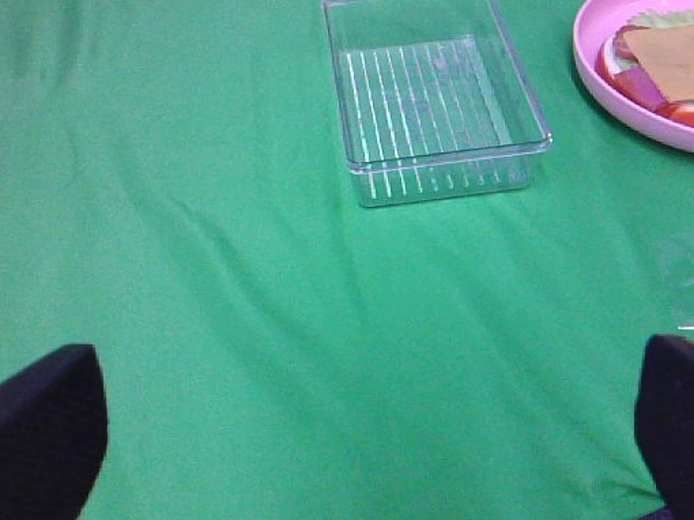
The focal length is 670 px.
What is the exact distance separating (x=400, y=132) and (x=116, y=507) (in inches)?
11.90

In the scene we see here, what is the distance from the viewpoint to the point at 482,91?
0.52 m

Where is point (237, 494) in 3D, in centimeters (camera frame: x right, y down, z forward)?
(-5.5, 11.8, 35.5)

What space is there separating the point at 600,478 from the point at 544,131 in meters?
0.21

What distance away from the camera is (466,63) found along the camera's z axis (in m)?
0.54

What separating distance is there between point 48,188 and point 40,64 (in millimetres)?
146

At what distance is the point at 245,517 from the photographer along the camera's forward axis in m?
0.35

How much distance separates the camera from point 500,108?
0.50 m

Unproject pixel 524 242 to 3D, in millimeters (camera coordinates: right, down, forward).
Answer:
(115, -11, 432)

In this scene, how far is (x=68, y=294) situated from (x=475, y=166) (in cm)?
26.9

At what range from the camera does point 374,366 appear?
1.276 feet

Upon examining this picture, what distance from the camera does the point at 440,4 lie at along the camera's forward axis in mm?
534

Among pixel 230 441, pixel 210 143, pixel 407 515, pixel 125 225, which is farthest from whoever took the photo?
pixel 210 143

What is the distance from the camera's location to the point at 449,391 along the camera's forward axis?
0.38 m

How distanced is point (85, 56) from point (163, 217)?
0.662ft

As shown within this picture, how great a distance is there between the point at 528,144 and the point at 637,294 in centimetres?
11.2

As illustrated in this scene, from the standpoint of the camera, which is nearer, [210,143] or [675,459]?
[675,459]

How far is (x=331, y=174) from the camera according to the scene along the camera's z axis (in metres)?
0.48

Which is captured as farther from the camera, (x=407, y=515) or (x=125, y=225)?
(x=125, y=225)

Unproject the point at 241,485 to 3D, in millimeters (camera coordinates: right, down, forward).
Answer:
(-54, 114, 357)

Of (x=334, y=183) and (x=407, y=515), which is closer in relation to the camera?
(x=407, y=515)

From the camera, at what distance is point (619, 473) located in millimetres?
347

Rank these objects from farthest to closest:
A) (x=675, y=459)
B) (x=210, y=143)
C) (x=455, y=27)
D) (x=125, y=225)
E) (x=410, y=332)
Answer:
(x=455, y=27), (x=210, y=143), (x=125, y=225), (x=410, y=332), (x=675, y=459)
